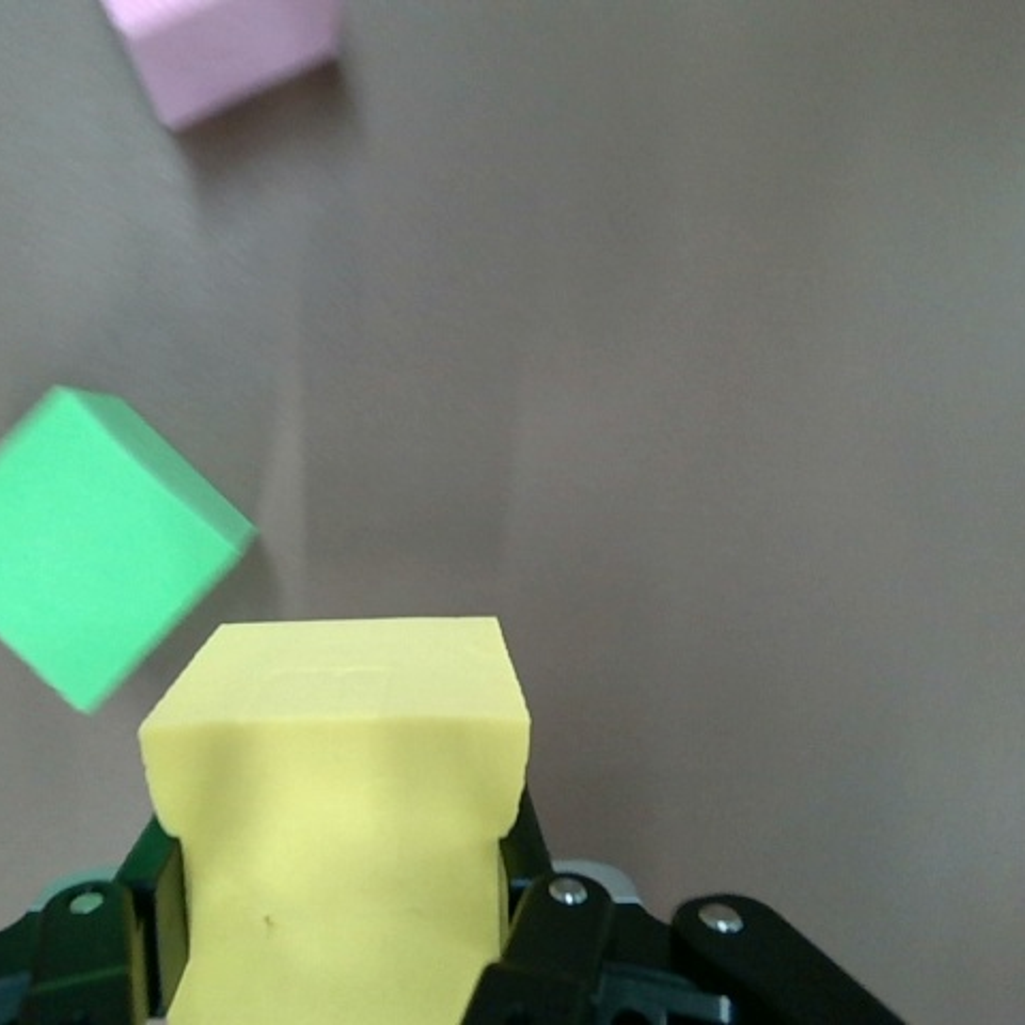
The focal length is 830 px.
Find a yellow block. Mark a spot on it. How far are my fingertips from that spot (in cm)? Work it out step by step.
Where the fingertips would meet: at (347, 816), depth ≈ 16.4 cm
Yellow block: at (338, 763), depth ≈ 12.9 cm
Forward = object depth - fingertip depth = 12.9 - 16.4 = -3.5 cm
Right of the fingertips ≈ 0.1 cm
Down from the fingertips ≈ -2.1 cm
Total distance = √(forward² + right² + down²) = √((-3.5)² + 0.1² + (-2.1)²) = 4.1 cm
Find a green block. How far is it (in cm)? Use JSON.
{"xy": [82, 543], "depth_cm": 21.1}
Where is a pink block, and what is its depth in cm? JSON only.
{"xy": [206, 54], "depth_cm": 22.8}
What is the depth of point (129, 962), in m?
0.10
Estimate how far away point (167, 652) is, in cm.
27.4
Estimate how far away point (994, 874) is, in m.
0.32
